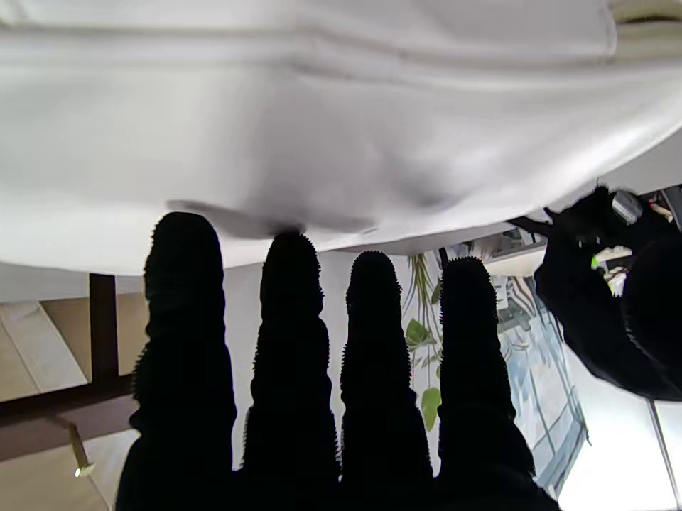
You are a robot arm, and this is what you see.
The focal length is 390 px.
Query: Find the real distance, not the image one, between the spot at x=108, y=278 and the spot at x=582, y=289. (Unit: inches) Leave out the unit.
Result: 11.4
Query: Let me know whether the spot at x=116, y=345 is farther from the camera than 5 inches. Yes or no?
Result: yes
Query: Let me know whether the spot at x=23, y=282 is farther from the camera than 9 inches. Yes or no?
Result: yes
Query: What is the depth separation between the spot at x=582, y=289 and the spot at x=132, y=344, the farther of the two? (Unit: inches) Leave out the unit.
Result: 9.2
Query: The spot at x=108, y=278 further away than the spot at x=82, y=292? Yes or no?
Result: no
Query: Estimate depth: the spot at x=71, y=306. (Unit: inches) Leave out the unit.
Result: 16.2
